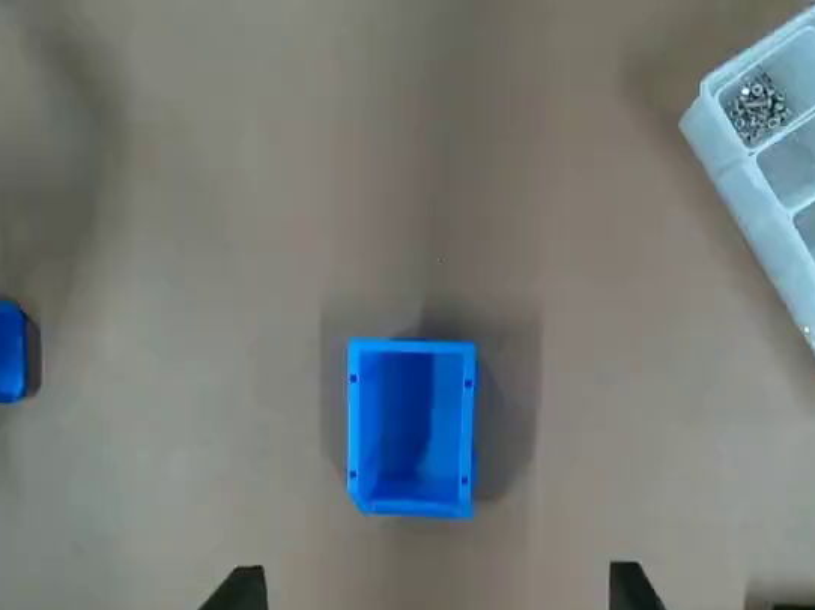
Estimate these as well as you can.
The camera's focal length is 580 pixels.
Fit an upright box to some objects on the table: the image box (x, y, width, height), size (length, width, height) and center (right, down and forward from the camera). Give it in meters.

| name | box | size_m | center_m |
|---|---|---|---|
| blue plastic part | [347, 340, 130, 178] | [0.172, 0.114, 0.076] | [0.009, 0.117, 0.552] |

